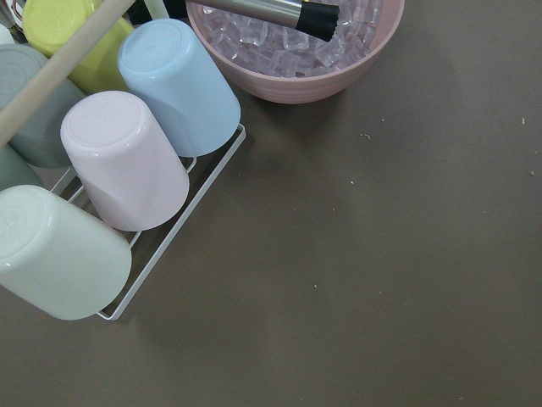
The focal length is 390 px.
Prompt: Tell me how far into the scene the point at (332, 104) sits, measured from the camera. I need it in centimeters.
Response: About 42.8 centimeters.

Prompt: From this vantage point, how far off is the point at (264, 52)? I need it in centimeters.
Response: About 38.8 centimeters.

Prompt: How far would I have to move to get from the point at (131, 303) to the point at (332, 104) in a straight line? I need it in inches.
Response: 11.4 inches

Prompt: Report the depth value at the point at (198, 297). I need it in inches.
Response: About 14.5 inches from the camera.

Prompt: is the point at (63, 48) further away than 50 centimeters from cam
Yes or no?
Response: No.

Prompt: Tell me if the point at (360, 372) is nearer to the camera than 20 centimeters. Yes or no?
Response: No.

